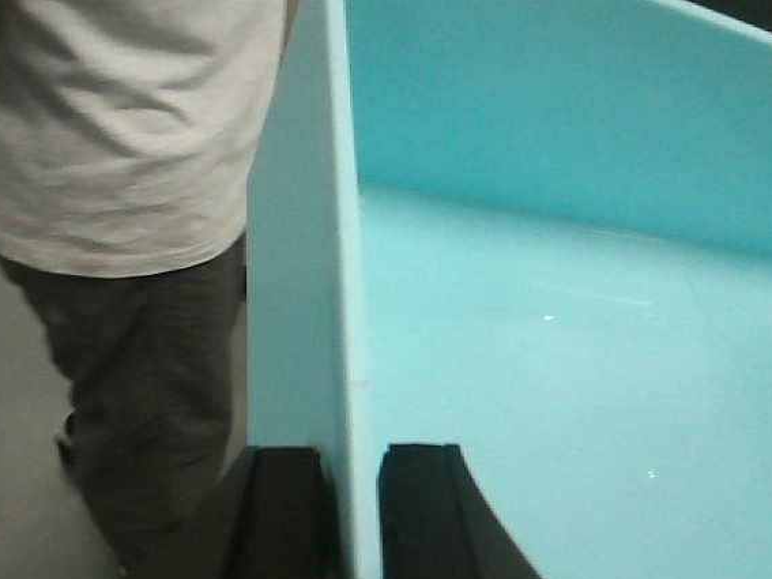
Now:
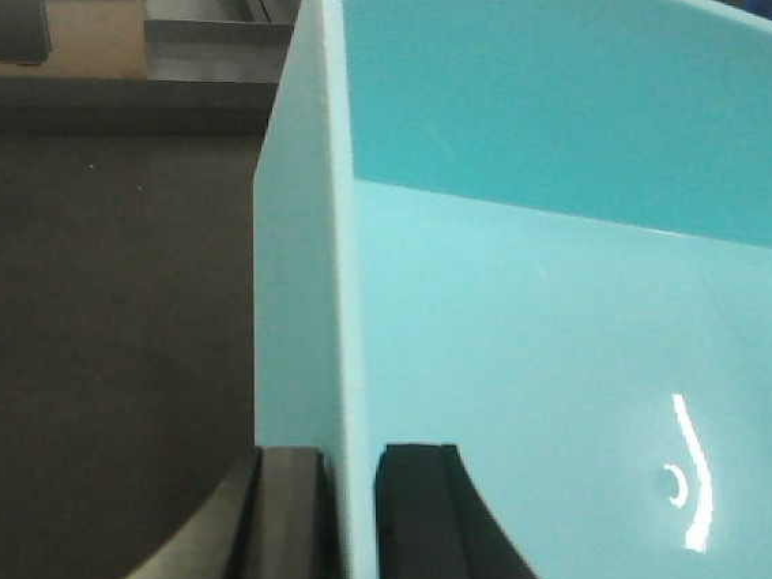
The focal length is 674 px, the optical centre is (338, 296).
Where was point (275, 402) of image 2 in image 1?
[278, 407]
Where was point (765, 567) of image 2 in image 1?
out of view
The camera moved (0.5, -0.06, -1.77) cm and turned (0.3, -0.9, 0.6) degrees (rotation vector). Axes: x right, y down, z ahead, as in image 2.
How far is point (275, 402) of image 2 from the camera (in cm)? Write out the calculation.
Same point in image 1: (278, 407)
Lens distortion: small
With the camera's turn undone = (278, 407) rotated by (-0.3, 0.9, -0.6) degrees = (290, 411)
Disparity in x = 290 − 275 = 15 px
Pixels from centre = 290 − 338 = -48 px
Depth = (focal length × move right − pixels from centre × move ahead) ÷ disparity = (674 × 0.5 − (-48) × (-1.77)) ÷ 15 = (337 − 84.96) ÷ 15 = 252.04 ÷ 15 = 16.8 cm
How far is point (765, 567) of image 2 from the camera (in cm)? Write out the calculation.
Same point in image 1: out of view, so can't triangulate
Estimated depth ≈ 25.3 cm
